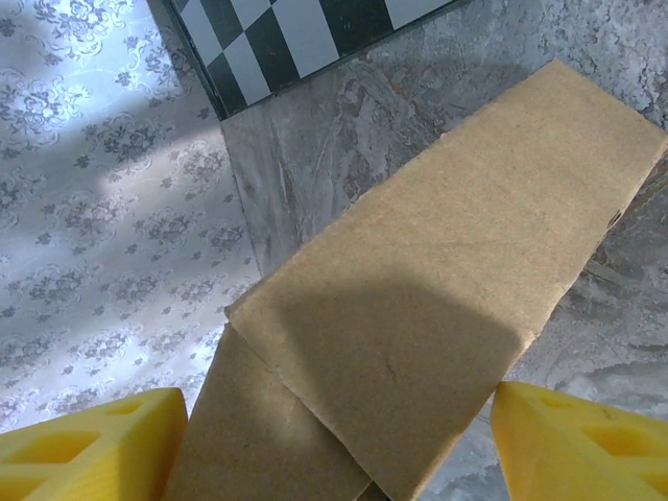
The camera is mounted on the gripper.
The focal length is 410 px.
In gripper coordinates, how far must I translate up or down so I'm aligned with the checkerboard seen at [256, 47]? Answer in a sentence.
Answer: The TCP, moving up or down in the end effector's frame to center on the checkerboard seen at [256, 47], needs to go 8 centimetres up.
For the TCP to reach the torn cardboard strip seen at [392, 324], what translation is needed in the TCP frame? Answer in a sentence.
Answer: The move is 1 centimetre right, 2 centimetres up and 0 centimetres forward.
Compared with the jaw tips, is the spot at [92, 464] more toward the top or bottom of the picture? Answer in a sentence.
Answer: The spot at [92, 464] is closer to the bottom edge than the jaw tips.
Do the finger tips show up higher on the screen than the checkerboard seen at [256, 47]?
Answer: No.
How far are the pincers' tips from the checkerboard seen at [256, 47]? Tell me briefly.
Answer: About 23 centimetres from the checkerboard.
